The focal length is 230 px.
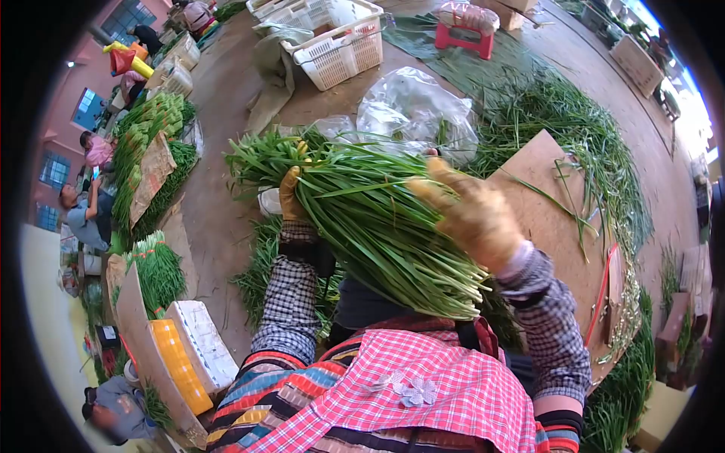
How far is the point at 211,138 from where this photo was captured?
1247 mm

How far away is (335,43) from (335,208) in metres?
0.920

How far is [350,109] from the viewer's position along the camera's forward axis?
1015 mm

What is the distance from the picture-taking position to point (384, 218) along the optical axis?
1.099ft

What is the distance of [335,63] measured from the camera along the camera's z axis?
0.888 m

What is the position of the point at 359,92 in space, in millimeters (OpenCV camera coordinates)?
(-78, -743, 1031)

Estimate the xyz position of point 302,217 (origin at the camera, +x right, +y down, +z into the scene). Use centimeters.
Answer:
(-12.4, -3.1, 38.7)

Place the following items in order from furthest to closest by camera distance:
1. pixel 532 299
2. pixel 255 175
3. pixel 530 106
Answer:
pixel 530 106
pixel 255 175
pixel 532 299

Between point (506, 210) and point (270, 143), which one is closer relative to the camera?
point (506, 210)

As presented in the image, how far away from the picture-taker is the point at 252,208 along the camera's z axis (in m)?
1.033

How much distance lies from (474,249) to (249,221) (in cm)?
105.2

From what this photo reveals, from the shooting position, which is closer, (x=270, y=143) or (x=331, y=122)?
(x=270, y=143)

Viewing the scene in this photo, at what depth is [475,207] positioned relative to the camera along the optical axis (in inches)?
9.83

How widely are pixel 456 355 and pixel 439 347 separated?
0.025m

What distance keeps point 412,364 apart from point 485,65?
1.490 m

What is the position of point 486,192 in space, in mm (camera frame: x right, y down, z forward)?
(137, -53, 257)

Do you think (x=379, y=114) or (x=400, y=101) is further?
(x=400, y=101)

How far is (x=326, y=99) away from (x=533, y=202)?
1.072 meters

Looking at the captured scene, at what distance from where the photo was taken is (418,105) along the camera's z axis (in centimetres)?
94.1

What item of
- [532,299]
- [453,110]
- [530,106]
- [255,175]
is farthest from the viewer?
[530,106]

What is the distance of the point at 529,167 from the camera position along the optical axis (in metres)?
0.467

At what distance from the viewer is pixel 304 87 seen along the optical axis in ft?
3.510

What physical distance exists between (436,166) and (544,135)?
0.465m
